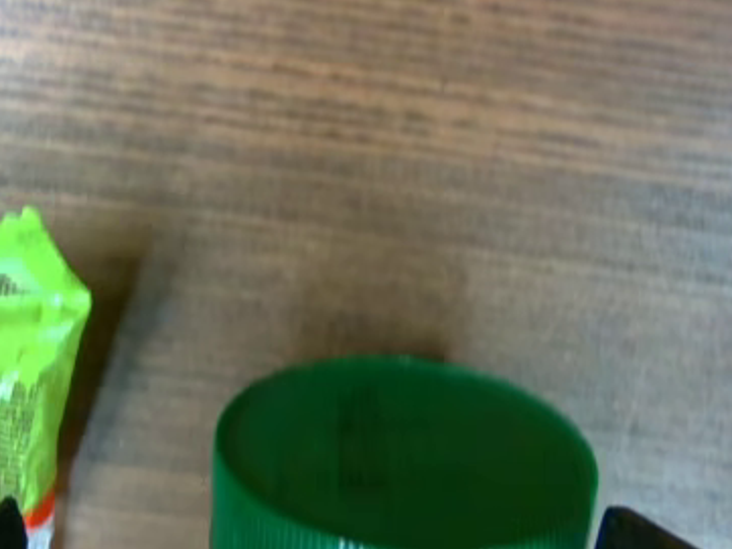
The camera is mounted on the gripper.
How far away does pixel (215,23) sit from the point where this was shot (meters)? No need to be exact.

Approx. 0.13 m

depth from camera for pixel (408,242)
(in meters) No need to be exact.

Approx. 0.14 m

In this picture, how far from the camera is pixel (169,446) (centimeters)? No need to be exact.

Approx. 15 cm

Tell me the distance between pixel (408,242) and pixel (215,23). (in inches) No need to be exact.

Approx. 2 in

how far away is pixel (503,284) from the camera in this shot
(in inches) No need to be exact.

Approx. 6 in

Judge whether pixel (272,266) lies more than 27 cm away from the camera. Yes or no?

No

